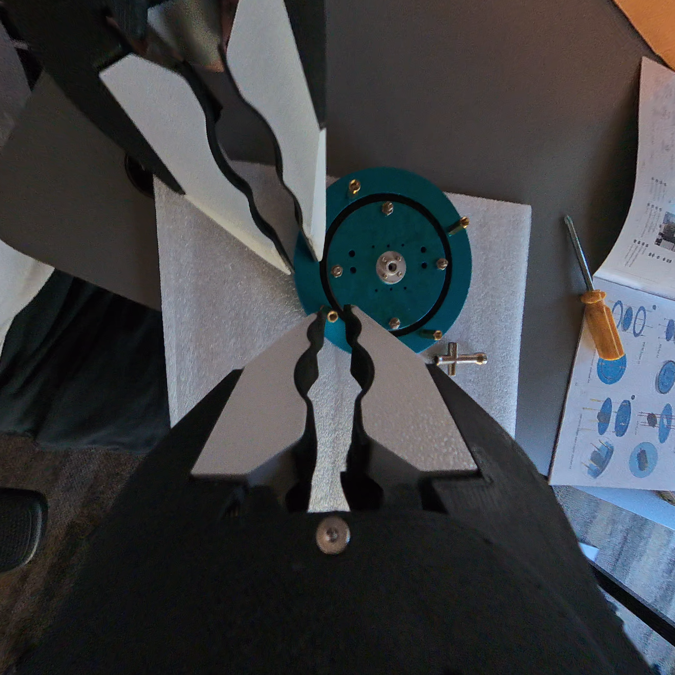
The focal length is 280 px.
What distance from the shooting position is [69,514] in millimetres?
783

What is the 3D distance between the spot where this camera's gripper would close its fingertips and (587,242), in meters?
0.275

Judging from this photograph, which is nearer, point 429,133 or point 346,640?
point 346,640

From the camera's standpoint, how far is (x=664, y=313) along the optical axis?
0.300 meters

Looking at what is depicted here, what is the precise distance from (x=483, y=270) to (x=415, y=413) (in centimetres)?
19.9

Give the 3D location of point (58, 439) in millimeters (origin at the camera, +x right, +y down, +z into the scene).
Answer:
(-268, 98, 272)

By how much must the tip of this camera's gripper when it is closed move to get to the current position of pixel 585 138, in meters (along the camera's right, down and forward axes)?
(0.223, -0.165, 0.101)

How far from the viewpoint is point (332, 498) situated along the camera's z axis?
21.7 centimetres

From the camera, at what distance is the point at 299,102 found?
110 millimetres

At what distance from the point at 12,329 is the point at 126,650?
310mm

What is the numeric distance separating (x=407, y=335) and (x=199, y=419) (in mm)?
142

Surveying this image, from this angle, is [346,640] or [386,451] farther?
[386,451]

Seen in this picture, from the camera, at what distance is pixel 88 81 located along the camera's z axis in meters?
0.094

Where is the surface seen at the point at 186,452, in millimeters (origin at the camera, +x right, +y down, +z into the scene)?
(-37, 28, 68)

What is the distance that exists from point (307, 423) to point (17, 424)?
35.3 centimetres

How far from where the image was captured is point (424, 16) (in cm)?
20.0

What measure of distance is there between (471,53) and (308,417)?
293 millimetres

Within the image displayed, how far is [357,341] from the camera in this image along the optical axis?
4.23 inches

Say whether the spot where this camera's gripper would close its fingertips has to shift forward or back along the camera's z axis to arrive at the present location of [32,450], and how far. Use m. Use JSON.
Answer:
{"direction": "forward", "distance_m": 0.593}

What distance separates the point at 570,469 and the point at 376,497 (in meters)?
0.221

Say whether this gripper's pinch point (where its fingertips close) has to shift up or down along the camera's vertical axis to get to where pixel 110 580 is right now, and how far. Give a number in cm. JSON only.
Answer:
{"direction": "down", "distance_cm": 5.4}

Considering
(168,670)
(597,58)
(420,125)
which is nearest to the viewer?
(168,670)

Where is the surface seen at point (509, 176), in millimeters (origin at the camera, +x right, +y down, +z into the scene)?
(143, -134, 235)

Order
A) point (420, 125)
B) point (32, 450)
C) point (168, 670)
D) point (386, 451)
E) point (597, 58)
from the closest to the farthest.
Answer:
point (168, 670), point (386, 451), point (420, 125), point (597, 58), point (32, 450)

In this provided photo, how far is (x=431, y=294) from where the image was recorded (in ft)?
0.626

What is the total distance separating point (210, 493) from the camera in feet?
0.198

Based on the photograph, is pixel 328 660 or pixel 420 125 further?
pixel 420 125
